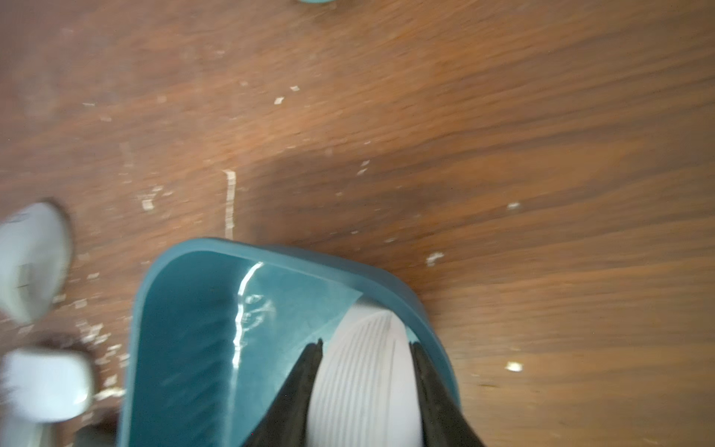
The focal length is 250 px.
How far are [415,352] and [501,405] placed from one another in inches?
4.07

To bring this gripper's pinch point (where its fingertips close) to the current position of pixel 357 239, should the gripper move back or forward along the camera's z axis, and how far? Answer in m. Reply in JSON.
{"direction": "forward", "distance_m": 0.069}

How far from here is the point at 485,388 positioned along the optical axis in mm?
145

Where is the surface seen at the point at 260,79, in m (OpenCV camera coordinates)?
(-0.071, -0.092, 0.181)

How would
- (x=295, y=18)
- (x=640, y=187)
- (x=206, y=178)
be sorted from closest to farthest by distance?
1. (x=640, y=187)
2. (x=295, y=18)
3. (x=206, y=178)

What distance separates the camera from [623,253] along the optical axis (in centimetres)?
12.7

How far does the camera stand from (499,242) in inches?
5.57

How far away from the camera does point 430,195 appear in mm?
151

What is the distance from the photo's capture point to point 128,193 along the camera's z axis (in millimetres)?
220

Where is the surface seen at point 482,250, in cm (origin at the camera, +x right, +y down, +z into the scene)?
(7.1, 1.8, 14.4)

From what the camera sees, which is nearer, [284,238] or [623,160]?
[623,160]

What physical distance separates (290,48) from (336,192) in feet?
0.326

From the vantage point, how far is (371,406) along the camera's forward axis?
0.200 feet

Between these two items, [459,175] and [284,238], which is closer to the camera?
[459,175]

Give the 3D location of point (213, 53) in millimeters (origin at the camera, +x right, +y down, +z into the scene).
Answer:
(-112, -117, 191)

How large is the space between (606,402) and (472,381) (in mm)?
65

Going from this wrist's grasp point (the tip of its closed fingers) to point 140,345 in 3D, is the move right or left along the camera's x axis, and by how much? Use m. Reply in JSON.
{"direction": "left", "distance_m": 0.109}

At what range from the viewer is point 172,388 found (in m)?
0.146

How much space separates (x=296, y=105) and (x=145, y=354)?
159 millimetres

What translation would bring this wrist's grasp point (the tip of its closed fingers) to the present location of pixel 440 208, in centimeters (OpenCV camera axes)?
(4.8, -5.6, 5.4)

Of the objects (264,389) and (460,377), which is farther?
(264,389)

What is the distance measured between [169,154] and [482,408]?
28.1cm

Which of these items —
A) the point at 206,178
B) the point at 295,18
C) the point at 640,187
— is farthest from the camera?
the point at 206,178

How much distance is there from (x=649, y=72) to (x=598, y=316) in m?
0.116

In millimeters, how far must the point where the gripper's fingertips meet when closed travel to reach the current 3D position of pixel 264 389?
124

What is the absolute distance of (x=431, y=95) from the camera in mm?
149

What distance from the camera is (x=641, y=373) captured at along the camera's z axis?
126 mm
